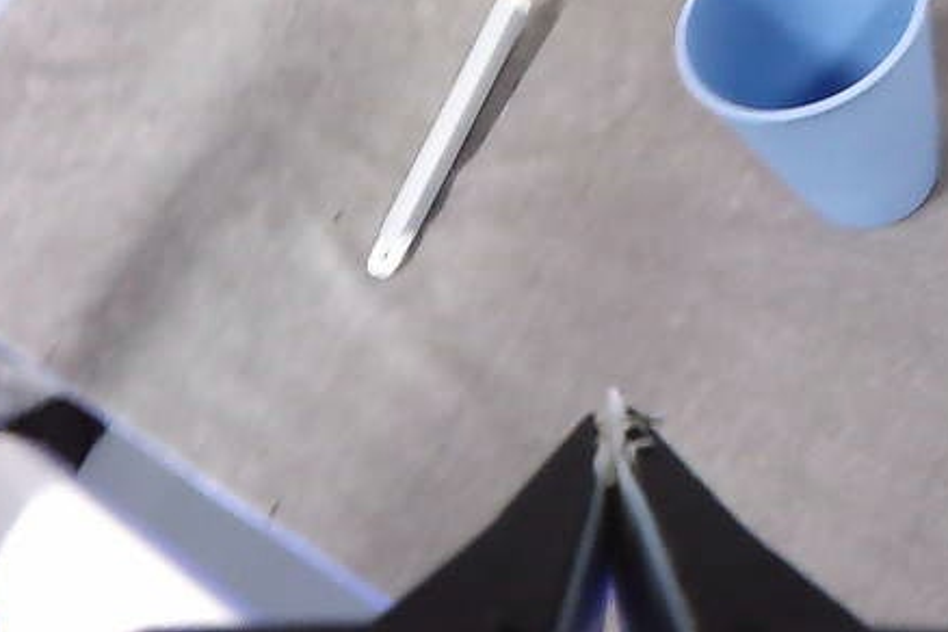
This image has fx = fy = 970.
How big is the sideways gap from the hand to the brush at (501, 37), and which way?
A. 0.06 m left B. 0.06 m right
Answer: A
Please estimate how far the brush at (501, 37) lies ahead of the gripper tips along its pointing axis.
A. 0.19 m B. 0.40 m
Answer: B
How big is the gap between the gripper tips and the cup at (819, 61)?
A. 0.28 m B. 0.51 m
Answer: A
